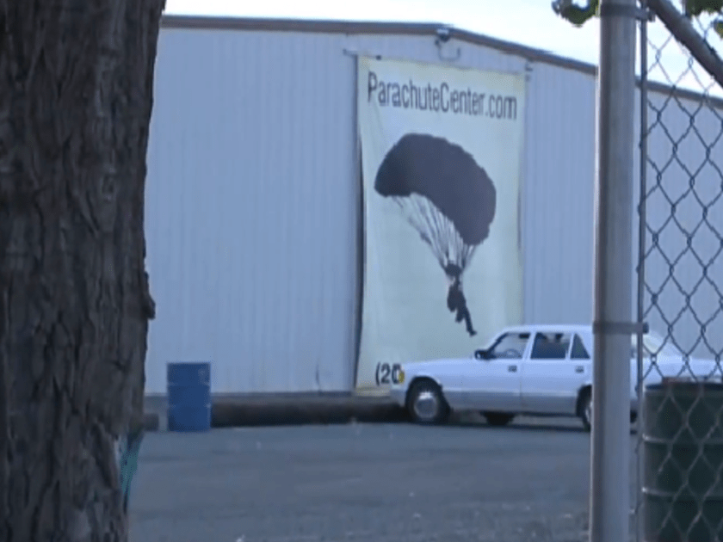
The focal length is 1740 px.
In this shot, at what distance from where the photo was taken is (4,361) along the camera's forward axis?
2.53 metres

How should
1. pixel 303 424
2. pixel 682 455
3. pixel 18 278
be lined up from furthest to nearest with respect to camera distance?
pixel 303 424 → pixel 682 455 → pixel 18 278

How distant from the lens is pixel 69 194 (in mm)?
2541

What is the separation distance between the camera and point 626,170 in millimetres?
3359

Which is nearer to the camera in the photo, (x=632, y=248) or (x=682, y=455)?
(x=632, y=248)

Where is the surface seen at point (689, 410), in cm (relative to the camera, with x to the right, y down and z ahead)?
(116, 49, 612)

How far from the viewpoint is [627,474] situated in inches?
133

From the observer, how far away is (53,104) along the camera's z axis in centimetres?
253

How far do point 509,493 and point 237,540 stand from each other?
14.0ft

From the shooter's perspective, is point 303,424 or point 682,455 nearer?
point 682,455

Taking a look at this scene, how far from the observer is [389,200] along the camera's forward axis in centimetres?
3150

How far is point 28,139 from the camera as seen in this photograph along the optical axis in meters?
2.52

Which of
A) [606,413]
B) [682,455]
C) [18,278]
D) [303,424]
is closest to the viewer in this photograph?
[18,278]

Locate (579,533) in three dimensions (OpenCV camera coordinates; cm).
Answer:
(147, 178, 1171)

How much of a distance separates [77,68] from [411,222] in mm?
29188

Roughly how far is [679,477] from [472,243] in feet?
81.1

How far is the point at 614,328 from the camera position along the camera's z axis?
132 inches

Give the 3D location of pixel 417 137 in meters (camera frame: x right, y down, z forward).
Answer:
(1.03, -2.46, 31.85)

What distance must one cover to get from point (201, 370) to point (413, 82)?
9190 millimetres

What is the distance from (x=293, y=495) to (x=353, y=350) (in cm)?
1581

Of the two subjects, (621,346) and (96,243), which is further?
(621,346)

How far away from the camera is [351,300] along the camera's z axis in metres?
31.3

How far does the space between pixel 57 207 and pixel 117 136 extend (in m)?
0.15
